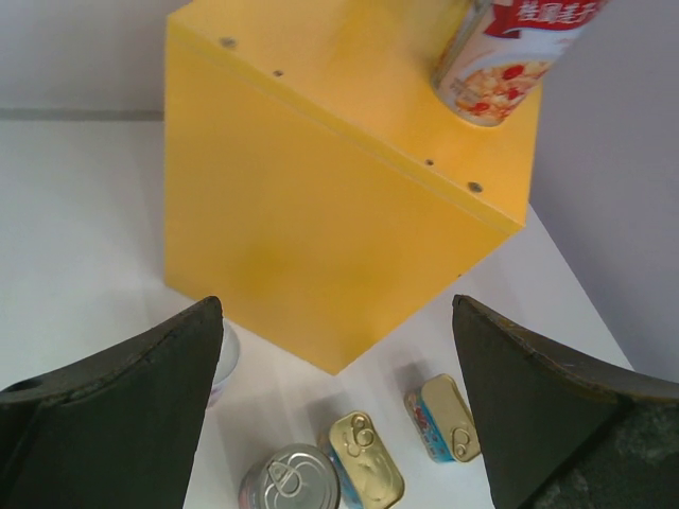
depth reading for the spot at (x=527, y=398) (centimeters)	9
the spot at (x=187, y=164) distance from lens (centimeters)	32
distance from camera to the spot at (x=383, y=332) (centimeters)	40
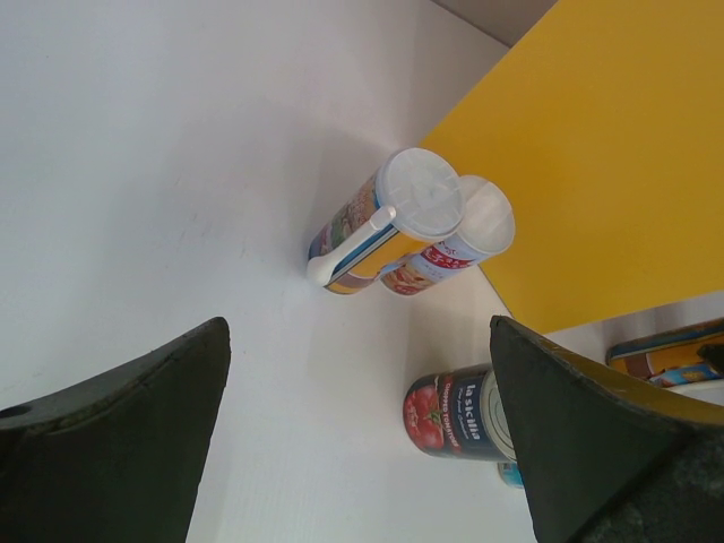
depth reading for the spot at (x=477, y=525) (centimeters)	39
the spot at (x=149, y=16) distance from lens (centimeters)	40
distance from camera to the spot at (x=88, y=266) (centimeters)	31
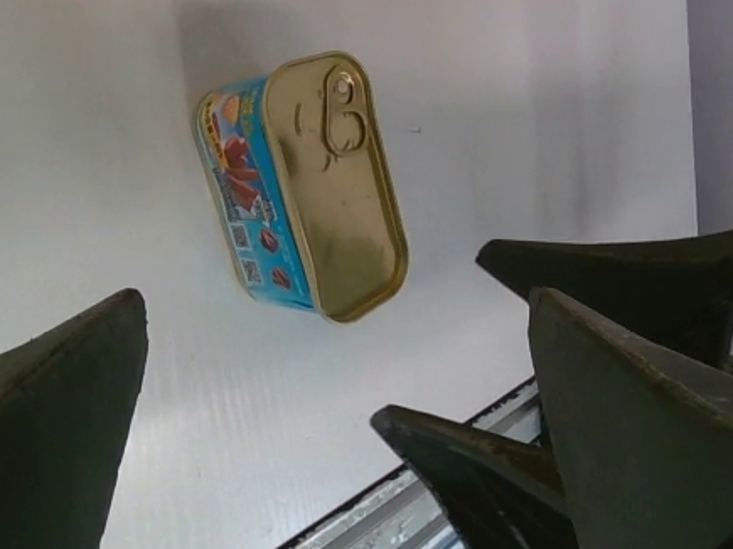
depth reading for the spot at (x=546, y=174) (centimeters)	46
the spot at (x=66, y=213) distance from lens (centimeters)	22
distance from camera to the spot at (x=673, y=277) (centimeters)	24
